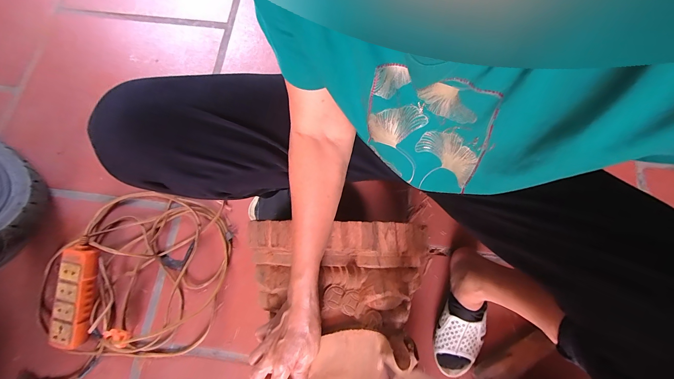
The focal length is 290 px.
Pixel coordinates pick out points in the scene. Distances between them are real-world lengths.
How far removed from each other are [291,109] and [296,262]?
0.191 metres

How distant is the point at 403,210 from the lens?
0.645 meters

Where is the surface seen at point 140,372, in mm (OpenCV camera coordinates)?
(-387, 362, 570)

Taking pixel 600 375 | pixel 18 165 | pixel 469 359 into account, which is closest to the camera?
pixel 600 375

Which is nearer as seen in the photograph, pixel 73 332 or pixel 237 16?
pixel 73 332

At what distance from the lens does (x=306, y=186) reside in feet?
1.160

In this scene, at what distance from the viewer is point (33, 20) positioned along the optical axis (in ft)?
2.792

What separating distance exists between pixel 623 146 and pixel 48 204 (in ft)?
2.949

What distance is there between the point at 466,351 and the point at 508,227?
0.290 m

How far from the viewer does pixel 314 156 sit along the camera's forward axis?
0.344 metres

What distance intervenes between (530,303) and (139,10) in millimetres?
1159

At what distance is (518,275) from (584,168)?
28.6 cm

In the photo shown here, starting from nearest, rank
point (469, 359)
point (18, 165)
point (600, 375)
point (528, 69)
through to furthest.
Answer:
point (528, 69)
point (600, 375)
point (469, 359)
point (18, 165)

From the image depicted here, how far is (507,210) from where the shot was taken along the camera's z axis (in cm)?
40.9

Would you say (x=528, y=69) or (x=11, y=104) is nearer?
(x=528, y=69)

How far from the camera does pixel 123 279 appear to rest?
0.606m

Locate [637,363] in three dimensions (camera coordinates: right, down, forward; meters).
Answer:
(0.253, 0.146, 0.243)

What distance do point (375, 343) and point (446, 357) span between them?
23.6cm

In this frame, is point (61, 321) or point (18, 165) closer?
point (61, 321)

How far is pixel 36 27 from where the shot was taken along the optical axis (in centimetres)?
86.6

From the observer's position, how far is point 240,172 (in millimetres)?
318

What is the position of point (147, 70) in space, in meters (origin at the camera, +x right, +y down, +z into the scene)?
(-0.497, -0.312, 0.756)

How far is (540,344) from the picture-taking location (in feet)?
1.746
